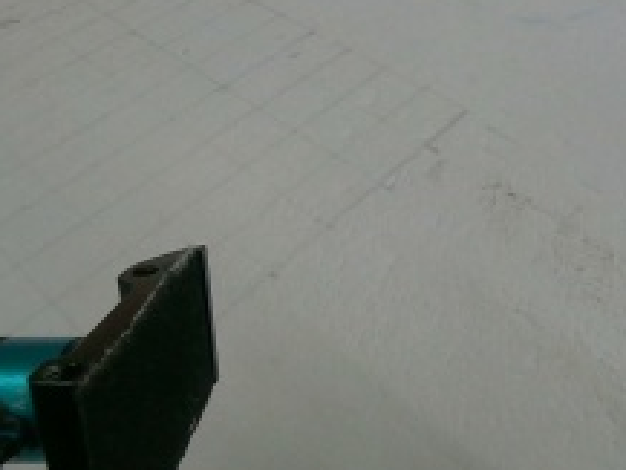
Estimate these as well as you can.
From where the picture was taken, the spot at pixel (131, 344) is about 76 mm away.
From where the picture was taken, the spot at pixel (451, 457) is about 143 mm away.
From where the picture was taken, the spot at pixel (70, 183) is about 215 mm away.
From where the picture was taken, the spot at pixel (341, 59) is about 249 mm away.
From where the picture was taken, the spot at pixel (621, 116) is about 214 mm away.
